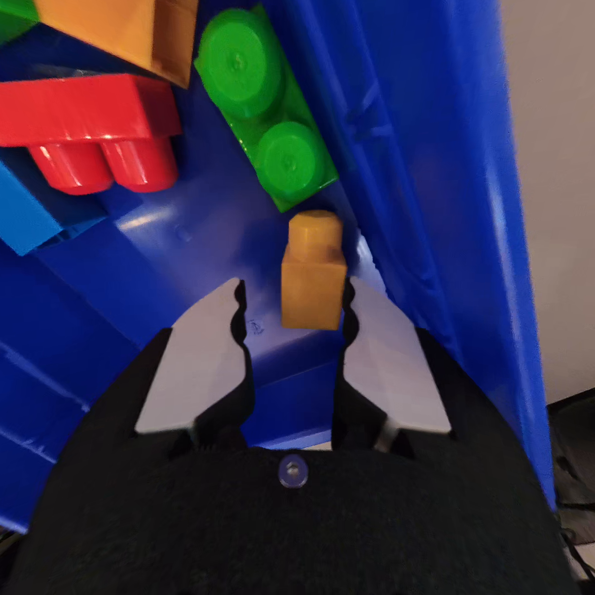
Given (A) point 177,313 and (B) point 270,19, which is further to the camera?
(A) point 177,313

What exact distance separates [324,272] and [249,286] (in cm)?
6.2

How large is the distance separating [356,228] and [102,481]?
0.137m

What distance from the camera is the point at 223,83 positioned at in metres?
0.081

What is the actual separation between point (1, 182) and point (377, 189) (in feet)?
0.500

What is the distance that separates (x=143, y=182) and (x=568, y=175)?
0.663ft

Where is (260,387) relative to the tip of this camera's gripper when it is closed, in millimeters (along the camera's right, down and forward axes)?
(-29, 84, 64)

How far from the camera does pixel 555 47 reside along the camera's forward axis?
10.2cm

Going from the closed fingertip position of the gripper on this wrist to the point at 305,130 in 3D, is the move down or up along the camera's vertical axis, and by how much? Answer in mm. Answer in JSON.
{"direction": "up", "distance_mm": 50}

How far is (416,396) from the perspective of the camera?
0.221ft

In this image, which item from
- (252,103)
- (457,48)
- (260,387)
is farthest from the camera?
(260,387)

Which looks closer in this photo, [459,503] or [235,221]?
[459,503]

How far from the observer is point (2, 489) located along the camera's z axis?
114 millimetres

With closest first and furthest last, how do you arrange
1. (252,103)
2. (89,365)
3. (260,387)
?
(252,103) → (89,365) → (260,387)

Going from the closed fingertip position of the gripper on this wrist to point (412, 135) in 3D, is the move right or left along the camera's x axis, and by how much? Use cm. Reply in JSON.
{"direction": "right", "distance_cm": 2.3}

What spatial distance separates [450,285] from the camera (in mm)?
65

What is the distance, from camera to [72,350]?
0.155 metres

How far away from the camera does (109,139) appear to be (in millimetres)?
96

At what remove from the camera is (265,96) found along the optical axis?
83 millimetres

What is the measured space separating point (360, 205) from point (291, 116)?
1.78 inches

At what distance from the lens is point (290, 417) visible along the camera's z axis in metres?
0.173

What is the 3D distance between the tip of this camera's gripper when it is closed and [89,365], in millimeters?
143

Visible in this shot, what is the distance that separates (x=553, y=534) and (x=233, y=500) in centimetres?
5.7

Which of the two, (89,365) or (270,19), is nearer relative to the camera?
(270,19)

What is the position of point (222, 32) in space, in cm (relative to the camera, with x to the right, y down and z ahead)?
(-2.2, -7.8, 7.4)

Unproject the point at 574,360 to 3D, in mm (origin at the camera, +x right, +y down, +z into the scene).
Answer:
(201, 46, 182)

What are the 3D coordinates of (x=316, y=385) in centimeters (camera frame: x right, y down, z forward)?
(1.4, 6.4, 18.4)
